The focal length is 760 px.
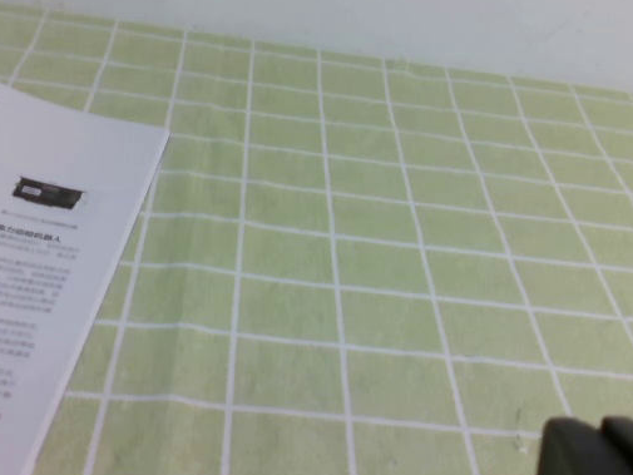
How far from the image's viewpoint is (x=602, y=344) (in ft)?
1.22

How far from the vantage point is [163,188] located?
0.40 metres

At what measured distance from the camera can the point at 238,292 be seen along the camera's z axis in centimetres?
35.0

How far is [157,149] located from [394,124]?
0.529 ft

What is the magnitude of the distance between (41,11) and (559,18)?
366 millimetres

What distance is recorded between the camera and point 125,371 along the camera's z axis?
30.2 cm

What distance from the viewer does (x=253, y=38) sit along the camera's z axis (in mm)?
562

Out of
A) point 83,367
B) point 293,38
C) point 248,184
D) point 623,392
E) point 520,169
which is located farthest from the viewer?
point 293,38

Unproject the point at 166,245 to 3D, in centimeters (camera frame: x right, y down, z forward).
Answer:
(-7.3, 0.4, 36.7)

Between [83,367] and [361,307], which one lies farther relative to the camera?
[361,307]

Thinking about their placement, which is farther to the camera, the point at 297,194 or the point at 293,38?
the point at 293,38

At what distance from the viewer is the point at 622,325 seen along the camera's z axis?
387mm

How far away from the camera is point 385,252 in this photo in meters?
0.40

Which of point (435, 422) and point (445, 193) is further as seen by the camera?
point (445, 193)

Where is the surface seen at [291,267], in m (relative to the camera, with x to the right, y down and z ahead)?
(-0.012, 0.015, 0.372)

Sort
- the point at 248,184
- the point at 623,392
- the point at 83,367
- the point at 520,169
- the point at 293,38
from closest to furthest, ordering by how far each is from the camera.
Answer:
the point at 83,367 → the point at 623,392 → the point at 248,184 → the point at 520,169 → the point at 293,38

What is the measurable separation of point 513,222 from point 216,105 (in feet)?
0.64

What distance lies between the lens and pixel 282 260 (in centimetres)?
37.5

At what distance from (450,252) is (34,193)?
216mm

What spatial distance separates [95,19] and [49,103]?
0.398ft

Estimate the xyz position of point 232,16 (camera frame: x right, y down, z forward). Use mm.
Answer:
(-60, -157, 551)

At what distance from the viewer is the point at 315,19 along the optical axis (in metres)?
0.55

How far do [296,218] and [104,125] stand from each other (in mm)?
128
